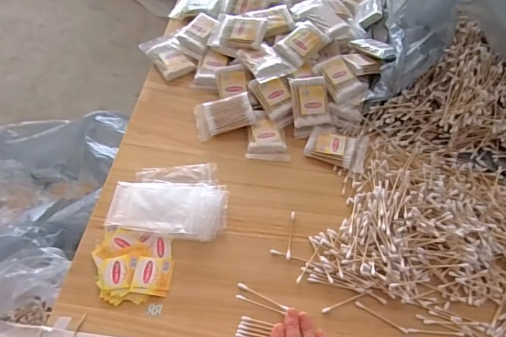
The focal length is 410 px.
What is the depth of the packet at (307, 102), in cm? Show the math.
Edge pixels: (307, 77), (313, 127)
True size ≈ 7.5 cm
Size in pixels = √((313 - 307)² + (127 - 77)²) = 50 px
Depth = focal length · true size / size in pixels = 410 · 7.5 / 50 = 61.5 cm
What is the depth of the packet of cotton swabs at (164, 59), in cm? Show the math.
Edge pixels: (154, 39), (184, 75)
True size ≈ 7.7 cm
Size in pixels = √((184 - 154)² + (75 - 39)²) = 47 px
Depth = focal length · true size / size in pixels = 410 · 7.7 / 47 = 67.2 cm
